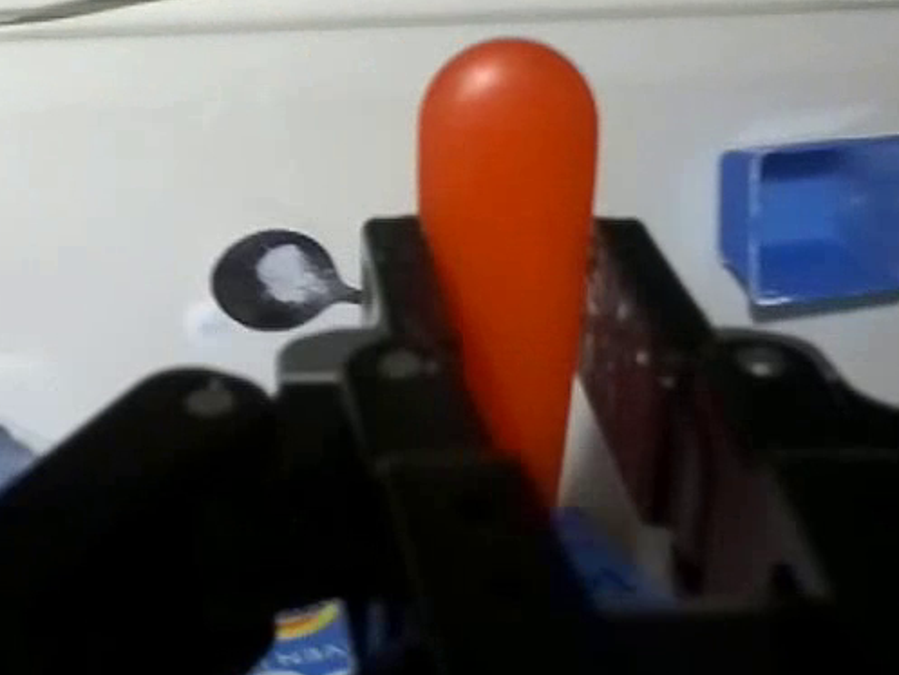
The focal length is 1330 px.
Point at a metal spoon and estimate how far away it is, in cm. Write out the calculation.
Location: (275, 279)
Endpoints: (219, 306), (330, 256)
Span in the image = sqrt((330 - 219)^2 + (306 - 256)^2) = 122 px
Actual span ≈ 4.7 cm
Depth = focal length * actual span / span in the image = 1330 * 4.7 / 122 = 51.2 cm
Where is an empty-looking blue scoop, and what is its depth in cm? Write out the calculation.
Location: (820, 223)
Endpoints: (865, 138), (885, 305)
Span in the image = sqrt((885 - 865)^2 + (305 - 138)^2) = 168 px
Actual span ≈ 6.9 cm
Depth = focal length * actual span / span in the image = 1330 * 6.9 / 168 = 54.6 cm
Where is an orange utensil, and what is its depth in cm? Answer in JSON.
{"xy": [509, 161], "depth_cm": 15.5}
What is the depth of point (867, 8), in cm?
56.4
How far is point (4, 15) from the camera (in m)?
0.489
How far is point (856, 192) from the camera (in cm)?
55.3
